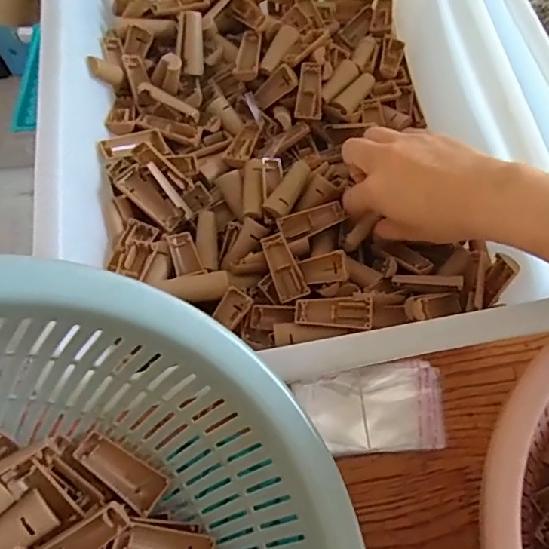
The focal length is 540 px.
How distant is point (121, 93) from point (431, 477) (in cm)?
38.7

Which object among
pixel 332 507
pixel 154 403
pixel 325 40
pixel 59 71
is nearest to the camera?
pixel 332 507

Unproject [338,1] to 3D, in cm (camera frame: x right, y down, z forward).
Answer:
(6.3, -26.7, 51.8)

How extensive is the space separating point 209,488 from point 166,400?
0.057m

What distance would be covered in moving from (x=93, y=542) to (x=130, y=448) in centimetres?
4.6

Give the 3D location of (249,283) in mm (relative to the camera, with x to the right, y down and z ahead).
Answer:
(-16, 6, 390)

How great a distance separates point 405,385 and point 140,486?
0.653 ft

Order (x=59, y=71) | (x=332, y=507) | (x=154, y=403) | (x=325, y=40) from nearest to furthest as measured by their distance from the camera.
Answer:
(x=332, y=507)
(x=154, y=403)
(x=59, y=71)
(x=325, y=40)

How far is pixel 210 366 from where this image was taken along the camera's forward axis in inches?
10.49

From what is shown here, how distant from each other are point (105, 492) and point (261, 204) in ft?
0.712

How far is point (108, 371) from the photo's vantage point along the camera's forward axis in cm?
28.2

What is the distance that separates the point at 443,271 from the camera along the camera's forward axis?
0.378 metres

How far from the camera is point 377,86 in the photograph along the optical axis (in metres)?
0.473

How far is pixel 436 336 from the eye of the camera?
30.6cm

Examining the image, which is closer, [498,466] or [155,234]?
[498,466]

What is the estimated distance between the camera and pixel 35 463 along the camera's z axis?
268 millimetres

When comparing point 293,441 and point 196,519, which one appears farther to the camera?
point 196,519

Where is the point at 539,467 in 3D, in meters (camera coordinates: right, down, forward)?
(0.179, 0.130, 0.350)

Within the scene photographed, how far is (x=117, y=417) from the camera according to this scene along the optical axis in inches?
11.70

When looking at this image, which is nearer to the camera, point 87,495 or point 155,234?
point 87,495

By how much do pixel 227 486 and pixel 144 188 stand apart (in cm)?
22.1

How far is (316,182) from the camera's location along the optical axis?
1.377 feet

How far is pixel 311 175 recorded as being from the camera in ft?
1.376
